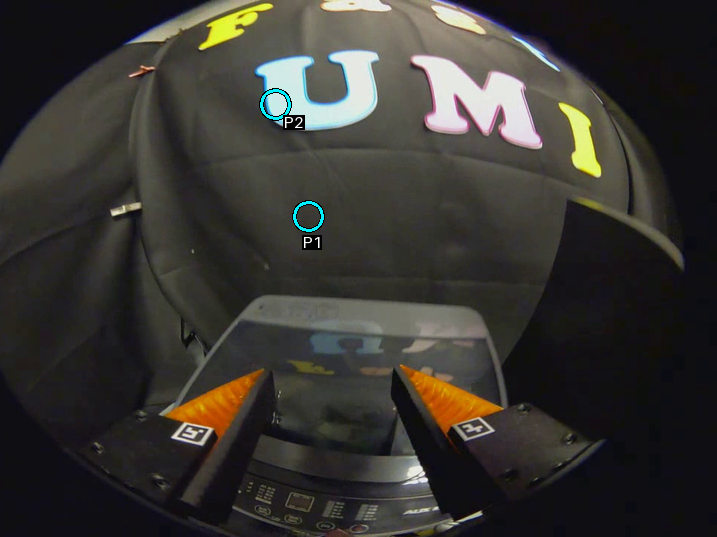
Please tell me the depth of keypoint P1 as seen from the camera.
approximately 58.5 cm
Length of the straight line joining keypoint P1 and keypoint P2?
approximately 35.4 cm
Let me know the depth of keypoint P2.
approximately 44.2 cm
